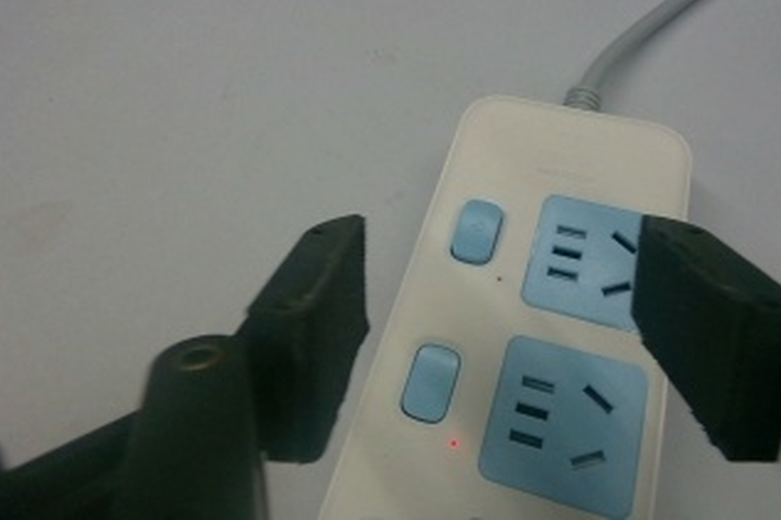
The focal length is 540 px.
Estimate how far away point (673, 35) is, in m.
0.22
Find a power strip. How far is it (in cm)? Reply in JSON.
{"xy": [508, 420], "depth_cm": 12.5}
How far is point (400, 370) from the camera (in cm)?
13.2
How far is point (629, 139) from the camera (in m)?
0.16
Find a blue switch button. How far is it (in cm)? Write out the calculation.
Pixel: (437, 363)
Endpoints: (419, 420), (441, 349)
Span in the image = √((441 - 419)² + (420 - 349)²) = 74 px
Actual span ≈ 1.7 cm
Distance = focal length · actual span / span in the image = 540 · 1.7 / 74 = 12.4 cm
